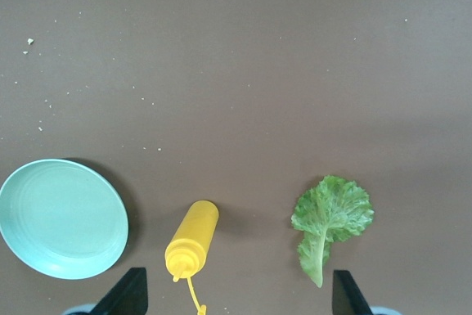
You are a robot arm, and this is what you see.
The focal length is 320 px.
Which side of the lettuce leaf, right or left in the image, would need padding to protect it from a sideways knock against the yellow squeeze bottle at 188,248?
A: right
B: left
B

If this image had been mistakenly mirrored left-to-right, on which side of the lettuce leaf would the yellow squeeze bottle at 188,248 appear, right or left?
A: left
B: right
B

